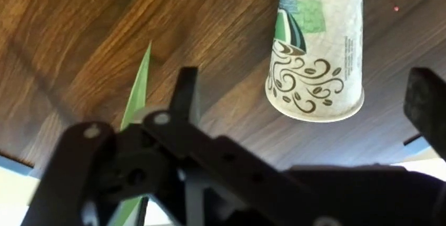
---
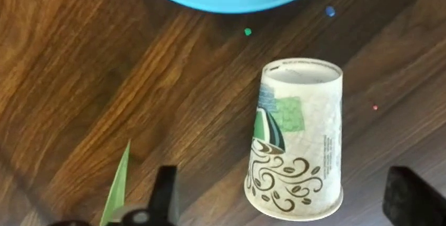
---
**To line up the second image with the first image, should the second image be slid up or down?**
up

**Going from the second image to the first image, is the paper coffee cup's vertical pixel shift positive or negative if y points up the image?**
positive

